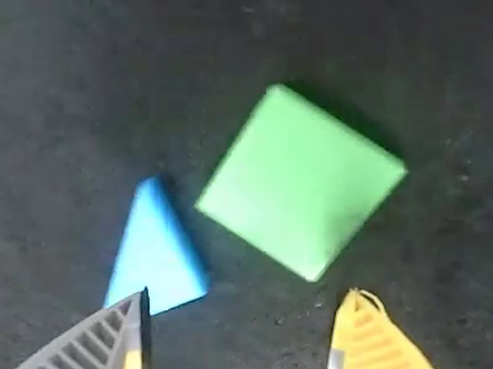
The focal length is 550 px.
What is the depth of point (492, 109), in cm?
13.5
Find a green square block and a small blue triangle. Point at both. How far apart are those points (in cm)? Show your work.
Green square block: pixel (298, 183), depth ≈ 14.0 cm
Small blue triangle: pixel (158, 261), depth ≈ 16.3 cm
Gap in the image plane ≈ 4.2 cm
Depth gap = 16.3 - 14.0 = 2.3 cm
Total distance = √(gap in the image plane² + depth gap²) = √(4.2² + 2.3²) = 4.8 cm
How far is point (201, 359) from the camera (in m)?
0.181
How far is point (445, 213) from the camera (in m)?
0.146
